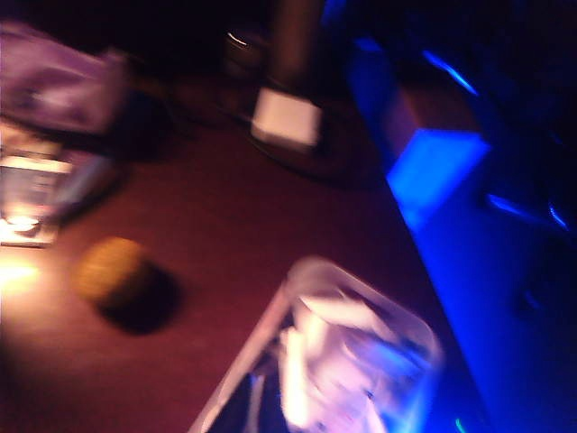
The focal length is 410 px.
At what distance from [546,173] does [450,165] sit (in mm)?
1533

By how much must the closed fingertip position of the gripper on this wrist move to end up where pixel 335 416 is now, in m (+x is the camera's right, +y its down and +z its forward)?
(0.043, 0.130, 0.253)

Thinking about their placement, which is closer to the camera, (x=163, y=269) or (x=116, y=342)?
(x=116, y=342)

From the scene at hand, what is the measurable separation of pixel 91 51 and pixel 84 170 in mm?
212

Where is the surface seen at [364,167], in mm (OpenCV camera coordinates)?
(101, -74, 602)

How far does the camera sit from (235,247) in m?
0.486

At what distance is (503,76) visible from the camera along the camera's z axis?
80.67 inches

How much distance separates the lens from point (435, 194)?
762 millimetres

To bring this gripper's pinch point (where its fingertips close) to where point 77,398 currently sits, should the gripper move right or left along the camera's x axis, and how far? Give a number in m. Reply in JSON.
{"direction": "left", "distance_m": 0.187}

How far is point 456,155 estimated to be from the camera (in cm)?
67.5

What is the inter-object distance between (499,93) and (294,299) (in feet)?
7.016

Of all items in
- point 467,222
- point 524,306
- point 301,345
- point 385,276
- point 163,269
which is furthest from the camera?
point 467,222

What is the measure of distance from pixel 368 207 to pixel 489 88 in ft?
6.233

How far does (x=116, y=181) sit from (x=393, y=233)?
14.07 inches

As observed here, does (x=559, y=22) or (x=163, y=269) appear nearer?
(x=163, y=269)

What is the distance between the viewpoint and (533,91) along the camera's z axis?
78.04 inches

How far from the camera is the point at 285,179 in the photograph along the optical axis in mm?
558

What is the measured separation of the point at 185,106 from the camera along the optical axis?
0.585 meters

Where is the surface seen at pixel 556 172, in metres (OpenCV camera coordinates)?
(1.228, -0.211, 1.939)

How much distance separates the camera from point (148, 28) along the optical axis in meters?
0.652

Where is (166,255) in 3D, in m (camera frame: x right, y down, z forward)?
(-0.146, 0.043, 0.460)

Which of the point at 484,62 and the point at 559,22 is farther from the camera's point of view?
the point at 484,62

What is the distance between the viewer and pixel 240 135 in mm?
581

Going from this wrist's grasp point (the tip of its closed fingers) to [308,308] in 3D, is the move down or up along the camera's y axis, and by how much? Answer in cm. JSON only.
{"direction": "down", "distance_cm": 4.5}

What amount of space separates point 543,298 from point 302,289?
4.728 feet

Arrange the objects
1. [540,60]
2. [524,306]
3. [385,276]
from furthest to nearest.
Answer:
[540,60]
[524,306]
[385,276]

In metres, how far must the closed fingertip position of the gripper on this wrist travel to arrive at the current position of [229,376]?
0.340
